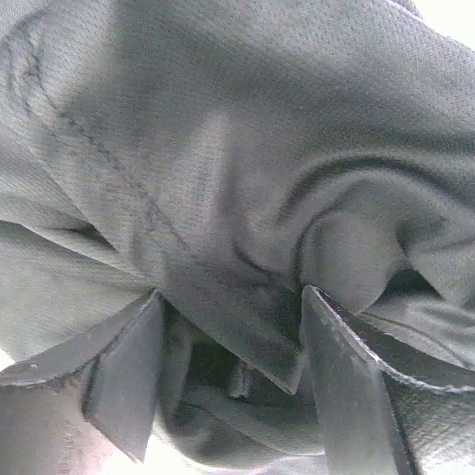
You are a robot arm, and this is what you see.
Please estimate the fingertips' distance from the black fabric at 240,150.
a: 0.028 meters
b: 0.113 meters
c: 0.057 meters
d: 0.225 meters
c
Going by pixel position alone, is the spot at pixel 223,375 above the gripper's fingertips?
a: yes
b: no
b
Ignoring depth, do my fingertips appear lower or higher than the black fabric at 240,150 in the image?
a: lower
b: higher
a
